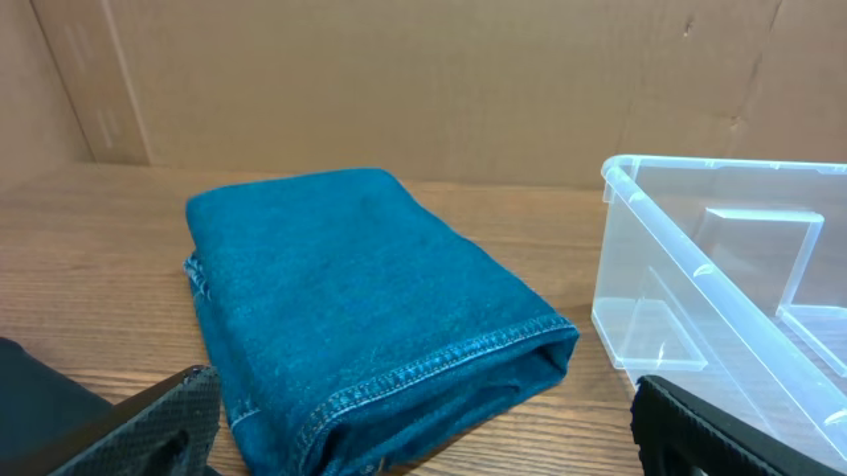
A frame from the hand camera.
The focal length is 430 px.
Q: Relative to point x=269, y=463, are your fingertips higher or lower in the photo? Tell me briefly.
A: In the photo, the fingertips appear higher than point x=269, y=463.
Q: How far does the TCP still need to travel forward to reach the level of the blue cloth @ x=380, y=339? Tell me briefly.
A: Approximately 5.0in.
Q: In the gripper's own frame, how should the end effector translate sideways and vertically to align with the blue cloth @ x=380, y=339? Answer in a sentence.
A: Move the gripper 1.0in left and 3.5in down.
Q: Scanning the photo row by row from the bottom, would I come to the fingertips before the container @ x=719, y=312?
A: Yes.
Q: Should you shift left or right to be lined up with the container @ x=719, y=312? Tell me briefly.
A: Right!
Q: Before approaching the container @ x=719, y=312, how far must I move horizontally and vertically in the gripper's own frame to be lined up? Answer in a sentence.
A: It's 5.1in right and 1.5in down.
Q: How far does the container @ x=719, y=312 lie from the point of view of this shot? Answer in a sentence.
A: The camera is 7.3in from the container @ x=719, y=312.
